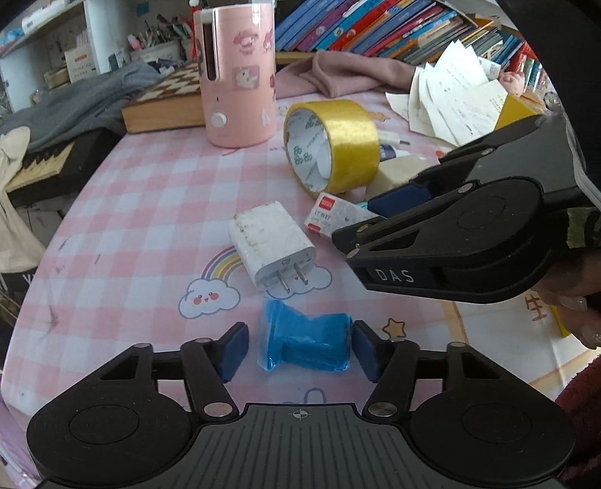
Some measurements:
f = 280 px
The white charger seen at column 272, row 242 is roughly 0.044 m across.
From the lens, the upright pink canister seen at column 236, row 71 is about 0.220 m away.
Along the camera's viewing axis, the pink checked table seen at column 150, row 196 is 0.242 m out.
